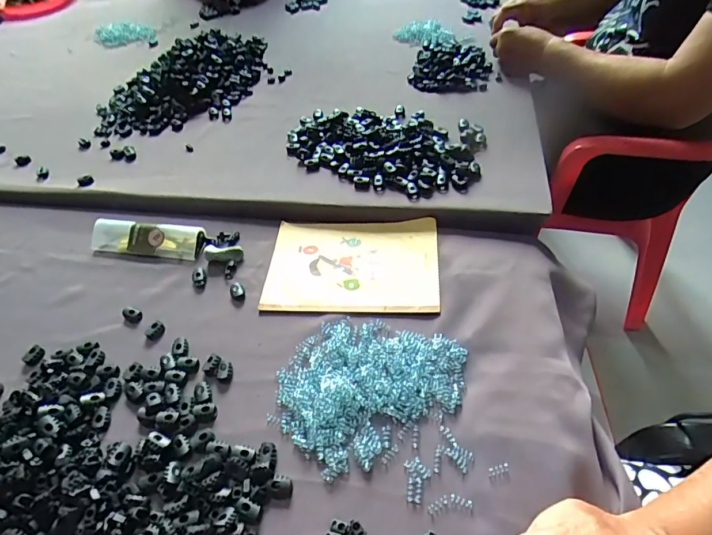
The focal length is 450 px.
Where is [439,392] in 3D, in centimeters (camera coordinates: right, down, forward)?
(8.1, 12.1, 43.4)

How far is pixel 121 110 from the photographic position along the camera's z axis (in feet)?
2.730

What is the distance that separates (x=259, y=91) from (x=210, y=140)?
18.3 centimetres

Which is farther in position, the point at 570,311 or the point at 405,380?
the point at 570,311

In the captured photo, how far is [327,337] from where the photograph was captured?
48.7 centimetres

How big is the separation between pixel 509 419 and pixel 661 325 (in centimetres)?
85.7

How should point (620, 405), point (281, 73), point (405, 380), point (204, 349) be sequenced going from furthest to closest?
point (620, 405) > point (281, 73) > point (204, 349) > point (405, 380)

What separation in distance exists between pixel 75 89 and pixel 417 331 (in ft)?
3.002

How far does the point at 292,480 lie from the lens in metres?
0.394

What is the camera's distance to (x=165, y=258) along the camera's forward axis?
595mm

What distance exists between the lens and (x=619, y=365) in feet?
3.506

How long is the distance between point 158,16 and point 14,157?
693mm

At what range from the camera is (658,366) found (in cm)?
105.9

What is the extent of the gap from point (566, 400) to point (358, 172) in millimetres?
387

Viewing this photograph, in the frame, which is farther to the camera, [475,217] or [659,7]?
[659,7]

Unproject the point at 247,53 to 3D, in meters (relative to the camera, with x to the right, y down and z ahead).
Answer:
(-0.226, -0.448, 0.937)

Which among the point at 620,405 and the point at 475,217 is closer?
the point at 475,217

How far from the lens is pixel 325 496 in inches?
15.13

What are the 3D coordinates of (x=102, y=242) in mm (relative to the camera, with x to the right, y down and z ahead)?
(-350, -35, 620)

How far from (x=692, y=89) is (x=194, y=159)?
72.7 cm

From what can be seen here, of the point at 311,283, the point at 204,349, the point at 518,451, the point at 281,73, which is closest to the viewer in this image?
the point at 518,451

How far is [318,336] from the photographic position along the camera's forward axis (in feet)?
1.611

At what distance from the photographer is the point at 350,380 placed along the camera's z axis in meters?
0.443
